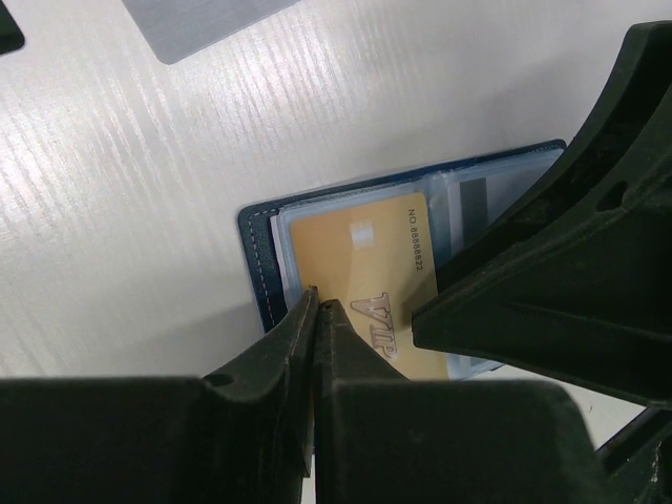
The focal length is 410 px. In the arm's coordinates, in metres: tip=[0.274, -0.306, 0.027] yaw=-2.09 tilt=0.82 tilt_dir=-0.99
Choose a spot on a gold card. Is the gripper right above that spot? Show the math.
Gold card: at (368, 257)
Spot straight below the gripper: (309, 301)
Offset right in the image ≈ 0.021 m
Offset up in the image ≈ 0.016 m
Image right, in the arm's axes = (cos(yaw), sin(yaw)) = (cos(-2.09), sin(-2.09)) = (-0.496, -0.868)
Image up, in the arm's axes = (-sin(yaw), cos(yaw)) = (0.868, -0.496)
Move = offset right × image right + offset up × image up = 0.021 × (-0.496, -0.868) + 0.016 × (0.868, -0.496) = (0.003, -0.026) m
Target = tip + move = (0.274, -0.306) + (0.003, -0.026) = (0.277, -0.332) m
Distance to move = √(0.003² + (-0.026)²) = 0.026 m
Lined up (within 0.02 m)? 0.026 ≥ 0.02, so no
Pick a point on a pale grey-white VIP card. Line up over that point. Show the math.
Pale grey-white VIP card: at (179, 26)
Spot straight below the gripper: (309, 301)
Offset right in the image ≈ -0.042 m
Offset up in the image ≈ 0.092 m
Image right, in the arm's axes = (cos(yaw), sin(yaw)) = (cos(-2.09), sin(-2.09)) = (-0.496, -0.868)
Image up, in the arm's axes = (-sin(yaw), cos(yaw)) = (0.868, -0.496)
Move = offset right × image right + offset up × image up = -0.042 × (-0.496, -0.868) + 0.092 × (0.868, -0.496) = (0.101, -0.009) m
Target = tip + move = (0.274, -0.306) + (0.101, -0.009) = (0.375, -0.315) m
Distance to move = √(0.101² + (-0.009)²) = 0.101 m
Lined up to begin with (within 0.02 m)? 0.101 ≥ 0.02, so no
